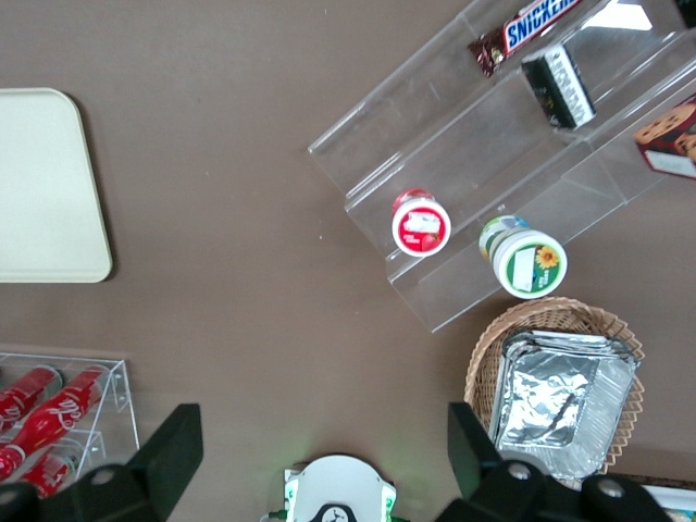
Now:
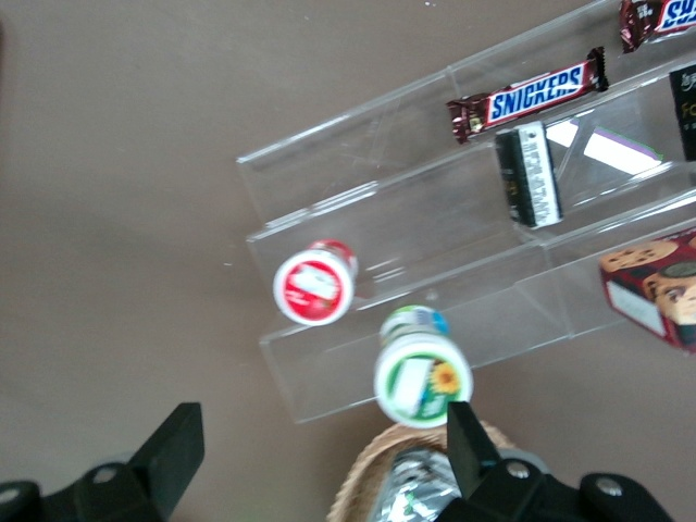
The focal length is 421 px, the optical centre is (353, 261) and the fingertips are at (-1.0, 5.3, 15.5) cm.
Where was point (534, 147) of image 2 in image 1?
[560, 65]
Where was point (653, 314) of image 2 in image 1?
[687, 165]
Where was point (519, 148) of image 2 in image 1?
[548, 70]
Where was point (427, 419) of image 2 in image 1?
[543, 288]
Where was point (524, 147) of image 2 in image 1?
[552, 68]
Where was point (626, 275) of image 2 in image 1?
[660, 142]
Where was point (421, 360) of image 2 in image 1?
[527, 250]
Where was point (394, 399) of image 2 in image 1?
[514, 284]
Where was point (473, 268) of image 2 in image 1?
[536, 174]
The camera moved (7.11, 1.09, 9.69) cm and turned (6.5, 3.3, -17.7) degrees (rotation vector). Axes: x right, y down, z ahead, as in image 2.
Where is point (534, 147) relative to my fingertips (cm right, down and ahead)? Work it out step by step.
In image 1: (560, 65)
Lens distortion: small
With the camera's turn undone = (560, 65) rotated by (-6.5, -3.3, 17.7) degrees = (563, 187)
Disparity in y = 187 - 147 = 40 px
Pixels from centre = 187 - 261 = -74 px
Depth = (focal length * move down - pixels from centre * move ahead) / disparity = (421 * 1.09 - (-74) * 9.69) / 40 = (458.89 - (-717.06)) / 40 = 1175.95 / 40 = 29.4 cm
Right of the camera ~ 12.8 cm
Down from the camera ~ -8.1 cm
Offset = (right, down, depth) - fingertips = (12.8, -8.1, 29.4) - (-1.0, 5.3, 15.5) = (13.8, -13.4, 13.9) cm
Would the fingertips close on that exact spot? no
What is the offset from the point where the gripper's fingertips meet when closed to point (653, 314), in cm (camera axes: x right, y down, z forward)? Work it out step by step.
In image 1: (687, 165)
Lens distortion: small
With the camera's turn undone = (687, 165) rotated by (-6.5, -3.3, 17.7) degrees = (653, 313)
Disparity in y = 313 - 314 = -1 px, too small to triangulate
Depth by eye ~ 24.8 cm
Right of the camera ~ 17.9 cm
Down from the camera ~ 3.2 cm
Offset = (right, down, depth) - fingertips = (17.9, 3.2, 24.8) - (-1.0, 5.3, 15.5) = (18.9, -2.1, 9.3) cm
Would the fingertips close on that exact spot? no
